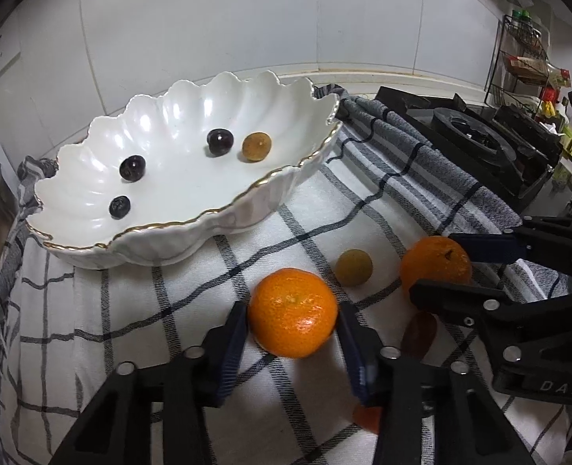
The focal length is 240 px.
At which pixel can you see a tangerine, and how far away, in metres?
[293, 311], 0.100 metres

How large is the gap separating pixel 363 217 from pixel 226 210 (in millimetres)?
108

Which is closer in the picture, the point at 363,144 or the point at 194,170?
the point at 194,170

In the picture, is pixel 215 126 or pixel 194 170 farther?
pixel 215 126

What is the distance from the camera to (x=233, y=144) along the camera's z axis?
242mm

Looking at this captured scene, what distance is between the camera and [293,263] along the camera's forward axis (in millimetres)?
157

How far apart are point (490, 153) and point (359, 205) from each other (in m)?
0.17

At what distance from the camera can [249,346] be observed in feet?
0.40

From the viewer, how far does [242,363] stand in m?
0.12

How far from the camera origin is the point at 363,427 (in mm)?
88

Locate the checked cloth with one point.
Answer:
(302, 230)

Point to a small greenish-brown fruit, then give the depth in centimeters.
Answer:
(353, 267), 13.6 centimeters

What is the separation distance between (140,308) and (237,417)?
3.67 inches

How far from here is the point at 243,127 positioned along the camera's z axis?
0.864ft

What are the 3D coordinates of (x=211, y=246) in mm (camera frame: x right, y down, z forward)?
(-53, 10, 167)

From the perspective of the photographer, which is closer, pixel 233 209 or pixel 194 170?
pixel 233 209

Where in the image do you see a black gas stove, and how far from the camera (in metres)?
(476, 135), 0.203 metres

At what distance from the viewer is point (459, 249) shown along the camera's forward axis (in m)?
0.12

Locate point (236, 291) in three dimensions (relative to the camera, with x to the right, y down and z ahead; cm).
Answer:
(-3.1, 3.6, 14.4)

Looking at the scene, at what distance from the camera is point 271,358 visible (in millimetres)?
117

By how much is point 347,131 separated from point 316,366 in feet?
0.80

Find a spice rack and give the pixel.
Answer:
[527, 64]

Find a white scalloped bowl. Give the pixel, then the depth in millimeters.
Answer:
(231,96), 268 millimeters
